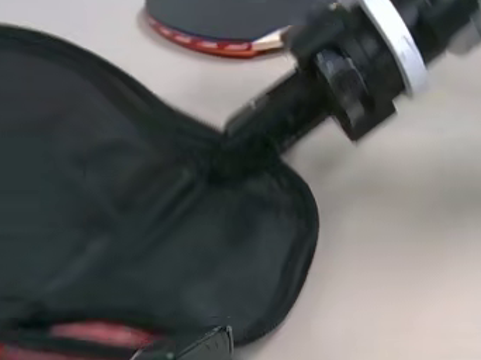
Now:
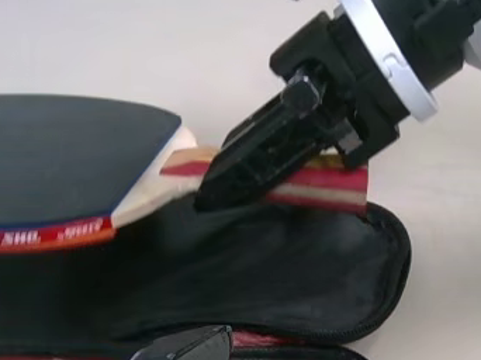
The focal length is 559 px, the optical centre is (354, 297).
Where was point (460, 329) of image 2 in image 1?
[443, 244]
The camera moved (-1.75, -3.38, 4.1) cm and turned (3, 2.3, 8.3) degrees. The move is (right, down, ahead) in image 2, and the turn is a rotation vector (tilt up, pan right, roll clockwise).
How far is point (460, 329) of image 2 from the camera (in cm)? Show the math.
Match in image 1: (443, 244)
Lens distortion: small
Without the rotation = (443, 244) rotated by (-3, -2.3, -8.3) degrees = (414, 263)
Parallax in y = 263 - 329 = -66 px
Pixels from centre = 263 - 297 = -34 px
Depth = (focal length · move down - pixels from centre · move ahead) / parallax = (559 · (-3.38) - (-34) · 4.1) / (-66) = (-1889.42 - (-139.4)) / (-66) = -1750.02 / (-66) = 26.5 cm
